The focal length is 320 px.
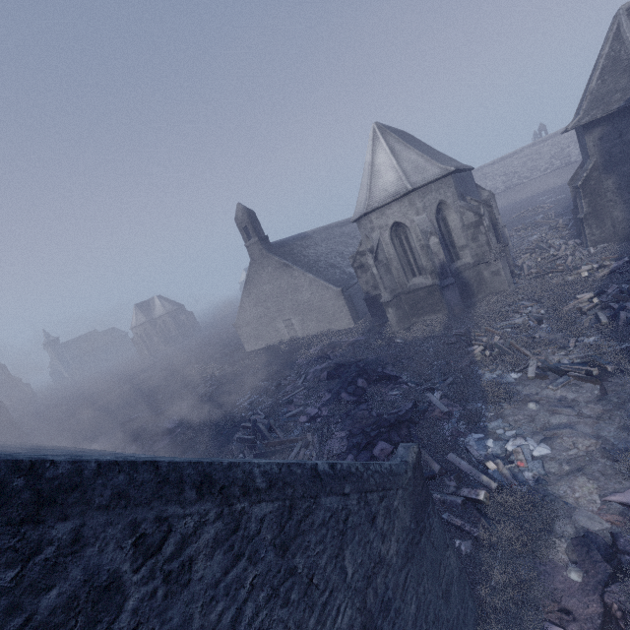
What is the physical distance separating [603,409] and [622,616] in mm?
5198

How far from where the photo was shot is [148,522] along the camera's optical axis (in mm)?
2027

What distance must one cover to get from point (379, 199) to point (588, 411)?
45.3 feet

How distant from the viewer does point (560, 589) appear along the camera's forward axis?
5.20 metres

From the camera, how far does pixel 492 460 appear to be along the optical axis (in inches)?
318

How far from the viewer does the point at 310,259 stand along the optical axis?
29.2 m

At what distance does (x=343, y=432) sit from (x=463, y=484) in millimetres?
4764

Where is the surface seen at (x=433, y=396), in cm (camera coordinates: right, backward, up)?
(433, -1151, -297)

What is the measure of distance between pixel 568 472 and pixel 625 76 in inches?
804

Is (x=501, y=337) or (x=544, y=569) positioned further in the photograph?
(x=501, y=337)

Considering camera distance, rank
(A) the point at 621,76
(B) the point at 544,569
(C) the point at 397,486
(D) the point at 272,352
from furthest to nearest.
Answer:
(D) the point at 272,352 > (A) the point at 621,76 > (B) the point at 544,569 > (C) the point at 397,486

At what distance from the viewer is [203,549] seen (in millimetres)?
2240

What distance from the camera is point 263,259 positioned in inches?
1107

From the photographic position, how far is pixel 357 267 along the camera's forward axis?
71.3 ft

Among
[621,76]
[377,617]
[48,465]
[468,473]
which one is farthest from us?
[621,76]

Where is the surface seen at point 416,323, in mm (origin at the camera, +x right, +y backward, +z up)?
(6150, -19016, -505)

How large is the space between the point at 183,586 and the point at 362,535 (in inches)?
82.5

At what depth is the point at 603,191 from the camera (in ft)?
60.1

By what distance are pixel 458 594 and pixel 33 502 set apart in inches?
229

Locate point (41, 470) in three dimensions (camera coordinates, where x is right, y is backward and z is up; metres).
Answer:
(-1.53, -1.76, -0.87)

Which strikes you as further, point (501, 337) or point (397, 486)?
point (501, 337)

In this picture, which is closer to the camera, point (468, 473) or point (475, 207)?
point (468, 473)

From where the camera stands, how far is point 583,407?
852 cm
